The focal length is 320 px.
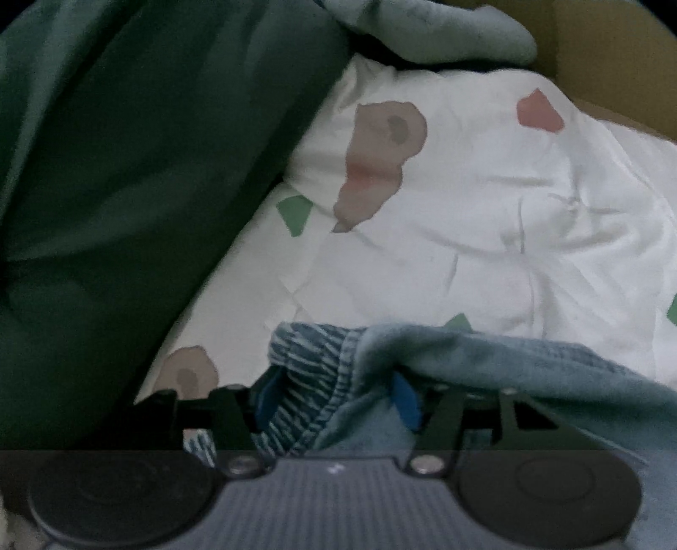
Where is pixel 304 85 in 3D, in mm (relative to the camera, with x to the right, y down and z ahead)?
(-32, -209, 257)

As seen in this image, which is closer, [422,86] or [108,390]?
[108,390]

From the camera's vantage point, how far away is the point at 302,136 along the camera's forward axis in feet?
0.924

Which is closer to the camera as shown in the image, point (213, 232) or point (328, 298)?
point (328, 298)

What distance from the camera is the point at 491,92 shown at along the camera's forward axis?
232 millimetres

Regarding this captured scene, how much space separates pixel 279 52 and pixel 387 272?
0.782 ft

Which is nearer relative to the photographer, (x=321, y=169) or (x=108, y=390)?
(x=108, y=390)

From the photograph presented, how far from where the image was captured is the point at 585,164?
182 mm

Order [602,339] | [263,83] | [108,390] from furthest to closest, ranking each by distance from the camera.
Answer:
[263,83], [108,390], [602,339]

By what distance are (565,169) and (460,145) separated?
0.092 metres

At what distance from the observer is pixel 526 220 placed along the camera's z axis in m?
0.176

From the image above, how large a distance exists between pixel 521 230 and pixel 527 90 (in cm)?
18.8

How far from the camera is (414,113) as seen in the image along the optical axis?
0.250 metres

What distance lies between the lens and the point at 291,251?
0.209 m

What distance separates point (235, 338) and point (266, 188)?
15.0 cm

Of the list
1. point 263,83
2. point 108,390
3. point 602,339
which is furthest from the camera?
point 263,83

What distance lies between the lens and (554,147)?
19.6 centimetres

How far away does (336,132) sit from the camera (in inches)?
10.57

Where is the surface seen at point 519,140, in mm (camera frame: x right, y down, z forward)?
(157, -133, 209)

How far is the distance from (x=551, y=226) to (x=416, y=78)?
0.219 metres

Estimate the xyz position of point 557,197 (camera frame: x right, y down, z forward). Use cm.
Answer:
(16.0, -7.1, 17.5)

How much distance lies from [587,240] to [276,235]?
22.0 centimetres

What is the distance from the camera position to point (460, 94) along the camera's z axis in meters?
0.243
